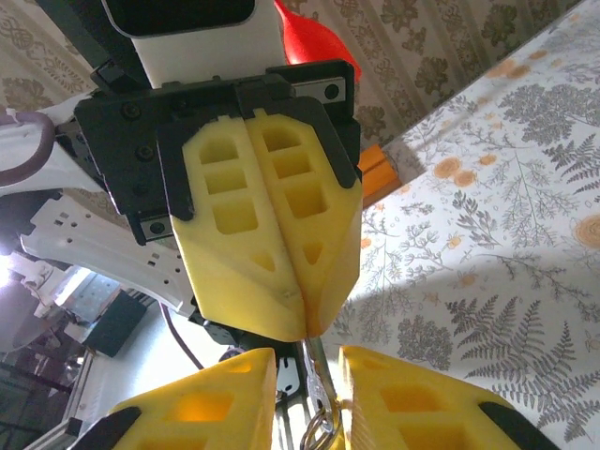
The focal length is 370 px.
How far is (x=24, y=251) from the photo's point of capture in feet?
1.262

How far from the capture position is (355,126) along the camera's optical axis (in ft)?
0.503

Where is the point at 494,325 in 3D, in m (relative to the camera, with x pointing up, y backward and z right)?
(-0.100, -0.359, 0.190)

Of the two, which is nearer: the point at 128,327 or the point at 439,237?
the point at 439,237

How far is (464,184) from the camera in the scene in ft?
1.626

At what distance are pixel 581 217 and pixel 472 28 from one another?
0.447 m

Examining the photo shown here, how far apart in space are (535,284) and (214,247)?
14.77 inches

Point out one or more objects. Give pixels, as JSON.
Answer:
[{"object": "key", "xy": [317, 367]}]

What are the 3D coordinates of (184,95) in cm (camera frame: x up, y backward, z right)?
(4.3, -12.2, -4.0)

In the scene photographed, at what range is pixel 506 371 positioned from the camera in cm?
32.8

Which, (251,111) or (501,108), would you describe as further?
(501,108)

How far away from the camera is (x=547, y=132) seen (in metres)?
0.464

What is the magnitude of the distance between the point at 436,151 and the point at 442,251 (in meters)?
0.195

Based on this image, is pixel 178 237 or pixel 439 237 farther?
pixel 439 237

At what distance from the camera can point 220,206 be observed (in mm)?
93

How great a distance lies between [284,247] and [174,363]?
64.4 cm

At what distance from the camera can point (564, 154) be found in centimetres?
42.9

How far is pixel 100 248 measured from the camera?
1.289ft
